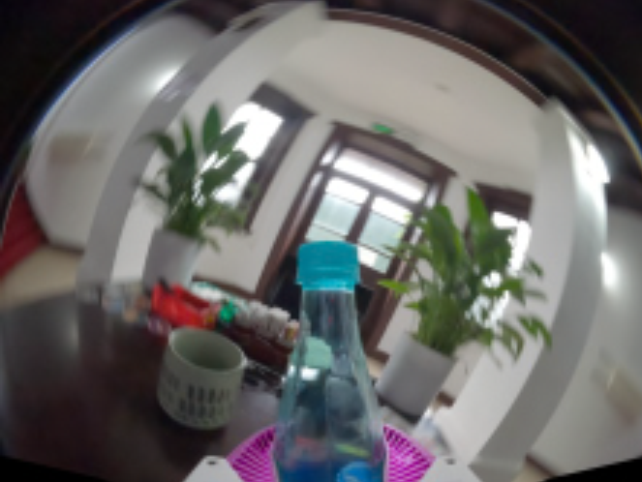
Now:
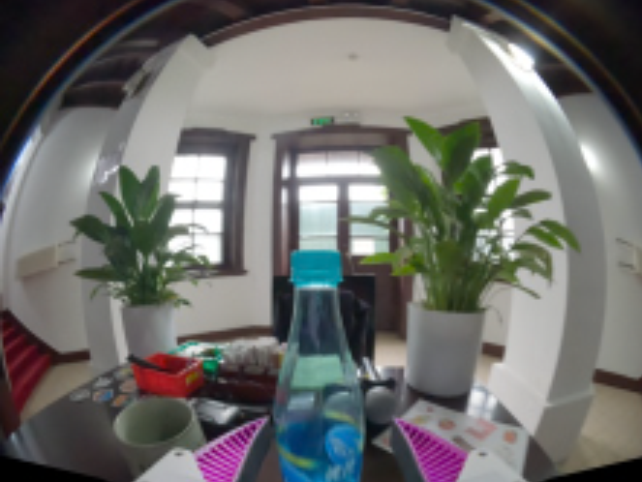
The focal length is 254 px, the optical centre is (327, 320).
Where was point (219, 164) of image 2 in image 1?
[272, 124]
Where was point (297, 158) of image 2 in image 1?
[344, 151]
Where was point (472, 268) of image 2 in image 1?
[460, 324]
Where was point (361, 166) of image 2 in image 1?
[396, 184]
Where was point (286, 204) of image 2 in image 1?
[314, 188]
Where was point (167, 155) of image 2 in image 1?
[238, 98]
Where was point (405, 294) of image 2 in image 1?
[384, 315]
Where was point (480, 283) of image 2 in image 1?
[462, 337]
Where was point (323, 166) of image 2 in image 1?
[363, 169]
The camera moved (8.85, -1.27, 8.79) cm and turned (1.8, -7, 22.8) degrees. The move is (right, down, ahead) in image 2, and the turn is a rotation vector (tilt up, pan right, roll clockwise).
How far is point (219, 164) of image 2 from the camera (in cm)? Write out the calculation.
Match in image 1: (272, 124)
Lens distortion: too large to triangulate
Depth ~ 299.6 cm
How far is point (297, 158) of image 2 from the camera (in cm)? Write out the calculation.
Match in image 1: (344, 151)
Lens distortion: too large to triangulate
Depth ~ 327.6 cm
